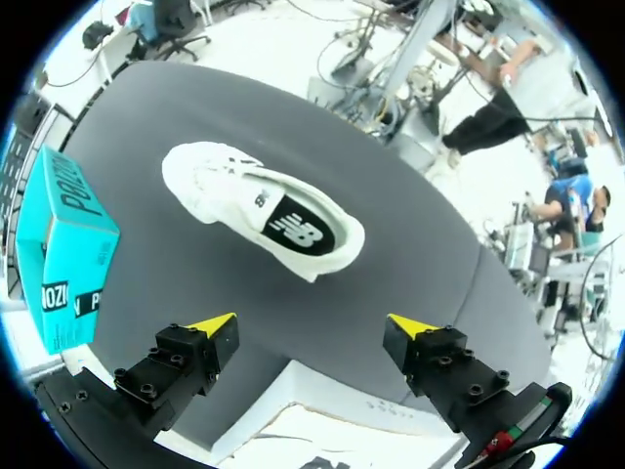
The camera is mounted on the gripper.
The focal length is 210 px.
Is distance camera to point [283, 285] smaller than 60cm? Yep.
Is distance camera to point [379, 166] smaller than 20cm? Nope.
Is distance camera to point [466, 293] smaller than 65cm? Yep.
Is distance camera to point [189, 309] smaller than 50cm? Yep.
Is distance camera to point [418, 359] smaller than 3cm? Nope.
